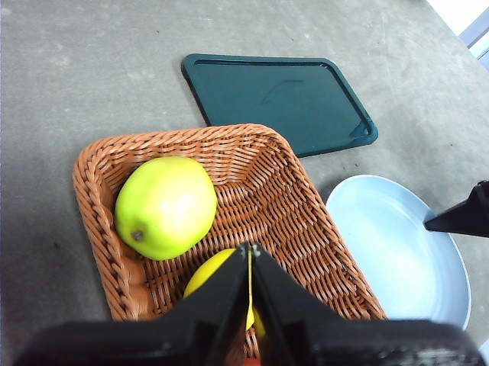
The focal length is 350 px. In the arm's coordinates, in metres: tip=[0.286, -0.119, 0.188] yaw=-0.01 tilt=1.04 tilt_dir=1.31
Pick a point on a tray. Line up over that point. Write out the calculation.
Tray: pixel (279, 100)
Where the gripper would land: (161, 346)
Error right in the image ≈ 0.110 m
Error up in the image ≈ 0.313 m
Image right, in the arm's axes = (cos(yaw), sin(yaw)) = (cos(-0.01), sin(-0.01)) = (1.000, -0.010)
Image up, in the arm's axes = (-sin(yaw), cos(yaw)) = (0.010, 1.000)
Move = error right * image right + error up * image up = 0.110 * (1.000, -0.010) + 0.313 * (0.010, 1.000) = (0.113, 0.312) m
Goal = tip + move = (0.286, -0.119) + (0.113, 0.312) = (0.399, 0.193) m
Length of the move = sqrt(0.113^2 + 0.312^2) = 0.332 m
Lined up before the move (within 0.02 m)? 0.332 >= 0.02, so no
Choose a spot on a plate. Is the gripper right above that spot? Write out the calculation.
Plate: pixel (382, 253)
Where the gripper would land: (161, 346)
Error right in the image ≈ 0.243 m
Error up in the image ≈ 0.119 m
Image right, in the arm's axes = (cos(yaw), sin(yaw)) = (cos(-0.01), sin(-0.01)) = (1.000, -0.010)
Image up, in the arm's axes = (-sin(yaw), cos(yaw)) = (0.010, 1.000)
Move = error right * image right + error up * image up = 0.243 * (1.000, -0.010) + 0.119 * (0.010, 1.000) = (0.244, 0.117) m
Goal = tip + move = (0.286, -0.119) + (0.244, 0.117) = (0.530, -0.002) m
Length of the move = sqrt(0.244^2 + 0.117^2) = 0.271 m
Lined up (within 0.02 m)? 0.271 >= 0.02, so no
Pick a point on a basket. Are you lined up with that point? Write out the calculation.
Basket: pixel (268, 146)
Where the gripper would land: (161, 346)
Error right in the image ≈ 0.067 m
Error up in the image ≈ 0.178 m
Image right, in the arm's axes = (cos(yaw), sin(yaw)) = (cos(-0.01), sin(-0.01)) = (1.000, -0.010)
Image up, in the arm's axes = (-sin(yaw), cos(yaw)) = (0.010, 1.000)
Move = error right * image right + error up * image up = 0.067 * (1.000, -0.010) + 0.178 * (0.010, 1.000) = (0.069, 0.177) m
Goal = tip + move = (0.286, -0.119) + (0.069, 0.177) = (0.355, 0.058) m
Length of the move = sqrt(0.069^2 + 0.177^2) = 0.190 m
Lined up (within 0.02 m)? 0.190 >= 0.02, so no
